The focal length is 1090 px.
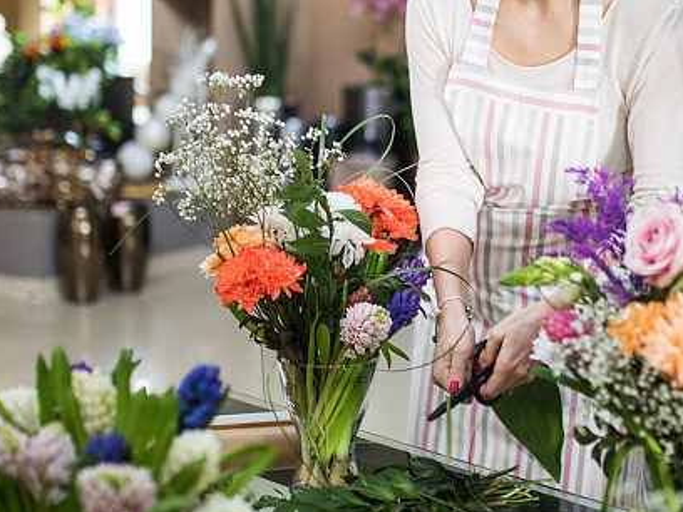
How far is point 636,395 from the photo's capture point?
2.90 ft

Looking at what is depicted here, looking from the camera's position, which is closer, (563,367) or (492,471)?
(563,367)

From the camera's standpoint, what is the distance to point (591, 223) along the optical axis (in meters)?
0.96

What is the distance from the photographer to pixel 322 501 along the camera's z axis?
1204mm

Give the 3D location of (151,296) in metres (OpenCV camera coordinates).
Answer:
(-0.93, 0.20, 5.50)

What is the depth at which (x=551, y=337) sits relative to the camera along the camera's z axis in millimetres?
949

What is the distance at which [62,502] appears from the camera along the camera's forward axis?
82cm

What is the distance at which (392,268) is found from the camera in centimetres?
134

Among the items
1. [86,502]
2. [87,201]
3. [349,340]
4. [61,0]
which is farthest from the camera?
[61,0]

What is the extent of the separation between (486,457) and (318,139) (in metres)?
0.68

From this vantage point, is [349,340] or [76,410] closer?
[76,410]

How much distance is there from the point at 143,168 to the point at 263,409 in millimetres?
4562

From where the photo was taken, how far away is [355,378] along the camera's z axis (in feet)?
4.41

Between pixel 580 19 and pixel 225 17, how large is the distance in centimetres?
519

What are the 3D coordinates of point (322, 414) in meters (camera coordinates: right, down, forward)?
(-0.02, 0.19, 1.35)

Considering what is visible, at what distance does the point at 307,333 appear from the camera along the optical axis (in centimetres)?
132

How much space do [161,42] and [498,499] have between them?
6.19 metres

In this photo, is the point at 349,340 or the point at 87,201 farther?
the point at 87,201

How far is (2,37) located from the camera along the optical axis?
25.1 ft

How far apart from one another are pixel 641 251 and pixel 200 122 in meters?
0.63

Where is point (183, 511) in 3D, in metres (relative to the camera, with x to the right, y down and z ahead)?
(-0.12, 0.19, 0.83)

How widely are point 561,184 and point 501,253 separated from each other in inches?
6.3

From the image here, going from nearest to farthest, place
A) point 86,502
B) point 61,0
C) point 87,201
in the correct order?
point 86,502 → point 87,201 → point 61,0
